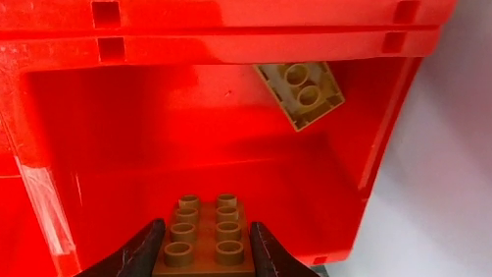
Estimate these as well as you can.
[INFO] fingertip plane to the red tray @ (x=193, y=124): 83 mm
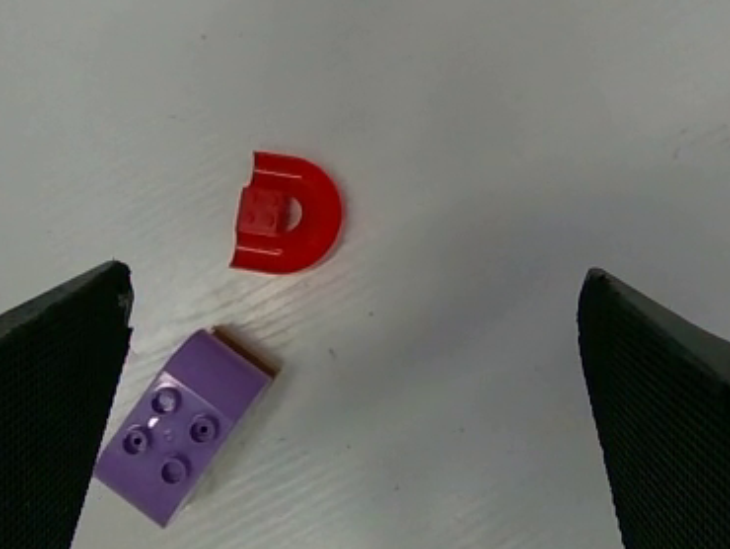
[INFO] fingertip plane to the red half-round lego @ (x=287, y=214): 105 mm
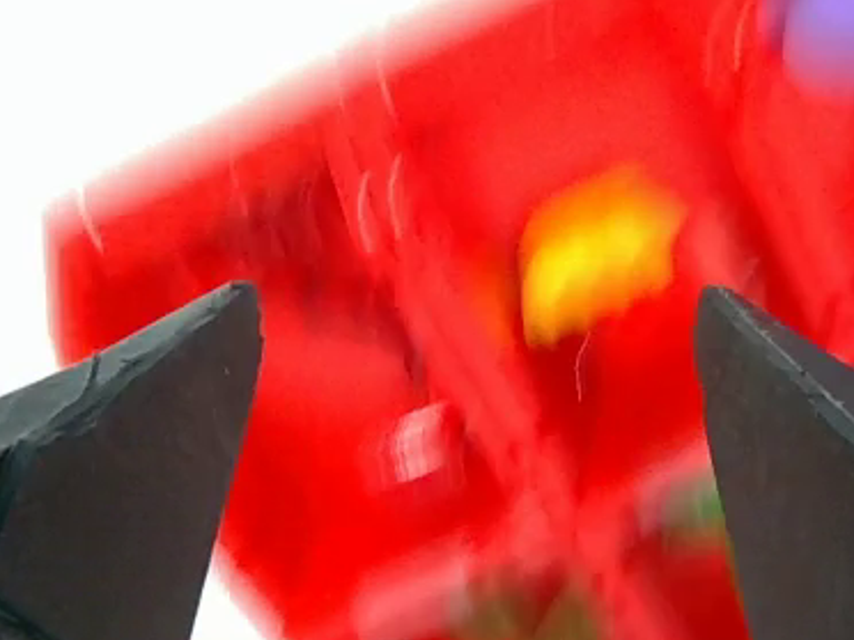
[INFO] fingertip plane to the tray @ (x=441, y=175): 137 mm
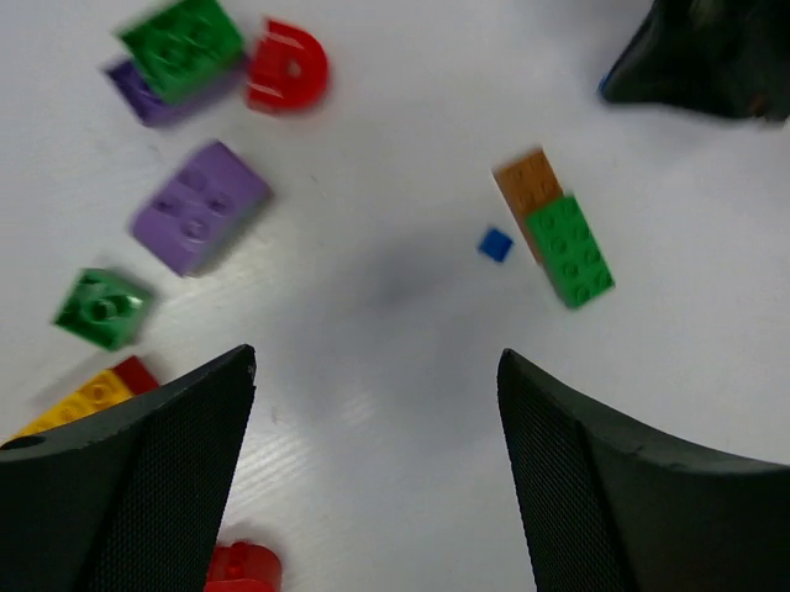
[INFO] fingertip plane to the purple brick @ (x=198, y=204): 89 mm
